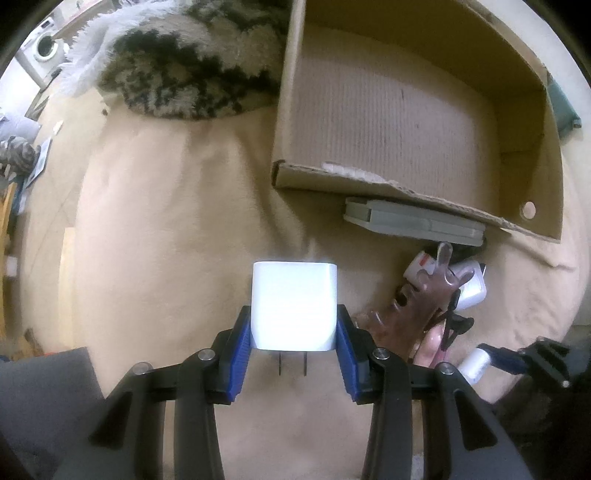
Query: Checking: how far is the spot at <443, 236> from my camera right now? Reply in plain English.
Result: I'd say 132 mm.
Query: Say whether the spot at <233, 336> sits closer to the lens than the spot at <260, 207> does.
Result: Yes
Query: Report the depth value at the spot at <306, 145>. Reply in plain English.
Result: Looks like 157 mm.
